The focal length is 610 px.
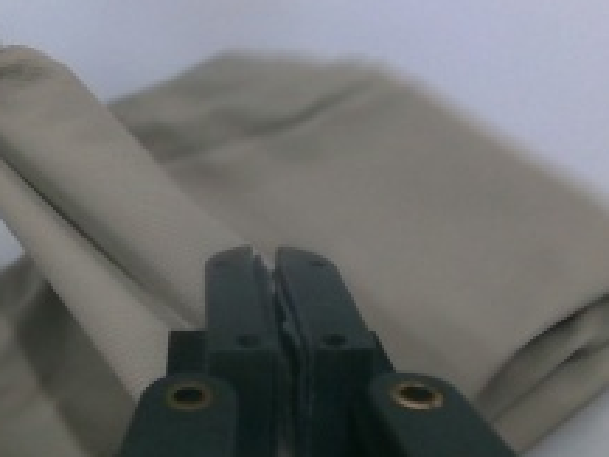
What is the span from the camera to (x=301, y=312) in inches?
3.38

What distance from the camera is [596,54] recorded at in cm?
28.1

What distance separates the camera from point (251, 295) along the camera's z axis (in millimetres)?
92

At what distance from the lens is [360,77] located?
278mm

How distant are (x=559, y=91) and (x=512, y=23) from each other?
2.03 inches

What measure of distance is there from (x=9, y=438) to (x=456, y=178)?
0.180 meters

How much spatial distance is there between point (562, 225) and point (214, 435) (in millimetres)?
185

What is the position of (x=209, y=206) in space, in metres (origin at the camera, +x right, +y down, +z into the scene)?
(-0.037, -0.009, 0.234)

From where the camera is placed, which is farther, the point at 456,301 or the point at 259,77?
the point at 259,77

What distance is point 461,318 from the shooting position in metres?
0.193

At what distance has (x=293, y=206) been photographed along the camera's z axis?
230mm

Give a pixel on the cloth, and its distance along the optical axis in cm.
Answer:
(399,189), 23.3 cm

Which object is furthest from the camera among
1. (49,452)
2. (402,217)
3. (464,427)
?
(402,217)

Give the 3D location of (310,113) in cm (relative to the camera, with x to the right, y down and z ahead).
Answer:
(0.1, -4.8, 26.3)

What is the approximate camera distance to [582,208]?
0.224m

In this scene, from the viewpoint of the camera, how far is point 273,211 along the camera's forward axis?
0.749 feet

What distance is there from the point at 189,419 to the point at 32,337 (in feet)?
0.551

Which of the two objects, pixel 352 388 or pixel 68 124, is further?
pixel 68 124
